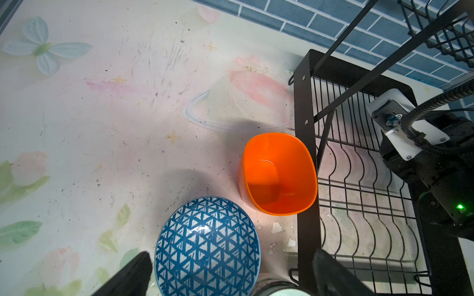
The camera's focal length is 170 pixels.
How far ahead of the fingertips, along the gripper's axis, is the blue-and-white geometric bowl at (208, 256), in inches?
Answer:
3.3
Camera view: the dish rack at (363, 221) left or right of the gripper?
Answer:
right
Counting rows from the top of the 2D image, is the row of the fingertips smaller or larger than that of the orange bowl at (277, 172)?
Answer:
Larger
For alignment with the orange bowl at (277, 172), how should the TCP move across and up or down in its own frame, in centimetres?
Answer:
right 8.8, down 7.8
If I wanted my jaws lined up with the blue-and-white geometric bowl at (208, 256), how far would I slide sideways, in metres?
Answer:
left 0.032
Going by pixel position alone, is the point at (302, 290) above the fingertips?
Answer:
No
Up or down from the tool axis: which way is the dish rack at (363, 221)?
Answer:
down
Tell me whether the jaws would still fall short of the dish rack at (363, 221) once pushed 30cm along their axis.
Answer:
No
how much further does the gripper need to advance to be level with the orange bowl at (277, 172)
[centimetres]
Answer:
21.0
